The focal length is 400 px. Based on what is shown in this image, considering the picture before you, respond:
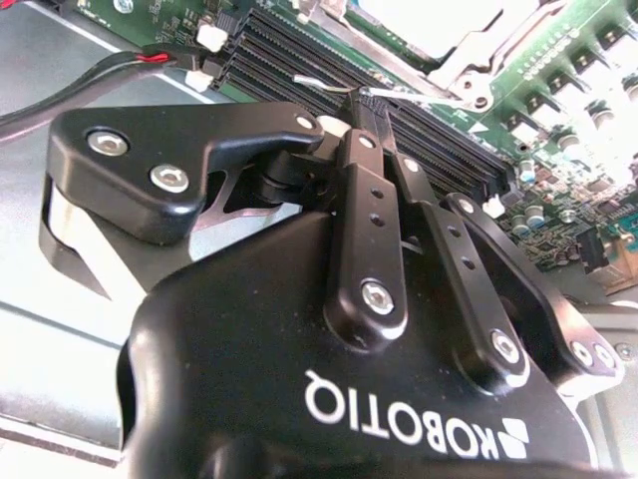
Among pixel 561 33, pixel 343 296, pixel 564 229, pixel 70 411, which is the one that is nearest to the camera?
pixel 343 296

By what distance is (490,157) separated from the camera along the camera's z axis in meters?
0.18

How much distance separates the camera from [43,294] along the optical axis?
11.2 cm

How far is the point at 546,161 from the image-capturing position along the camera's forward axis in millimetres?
181

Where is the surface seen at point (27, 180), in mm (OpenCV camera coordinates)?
(-94, -19, 126)

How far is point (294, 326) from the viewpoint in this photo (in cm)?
6.0

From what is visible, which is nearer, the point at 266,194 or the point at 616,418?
the point at 266,194

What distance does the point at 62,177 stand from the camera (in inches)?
2.70

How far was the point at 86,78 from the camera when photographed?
12.9 cm

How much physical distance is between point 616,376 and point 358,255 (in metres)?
0.06

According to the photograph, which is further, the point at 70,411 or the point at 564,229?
the point at 564,229

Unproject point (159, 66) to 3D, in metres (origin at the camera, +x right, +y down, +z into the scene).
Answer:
(-0.059, -0.064, 0.147)

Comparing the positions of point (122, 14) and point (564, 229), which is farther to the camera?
point (564, 229)

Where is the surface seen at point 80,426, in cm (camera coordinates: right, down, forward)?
(-6.0, 4.7, 9.9)

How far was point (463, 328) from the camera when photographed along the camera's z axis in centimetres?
7.0

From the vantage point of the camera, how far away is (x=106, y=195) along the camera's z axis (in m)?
0.07

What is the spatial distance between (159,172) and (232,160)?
0.02m

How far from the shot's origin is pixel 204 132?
8.5 cm

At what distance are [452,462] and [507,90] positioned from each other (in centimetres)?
15.1

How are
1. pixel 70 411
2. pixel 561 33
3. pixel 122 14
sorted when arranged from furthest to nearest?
pixel 122 14 → pixel 561 33 → pixel 70 411

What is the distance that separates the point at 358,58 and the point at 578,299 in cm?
17.2
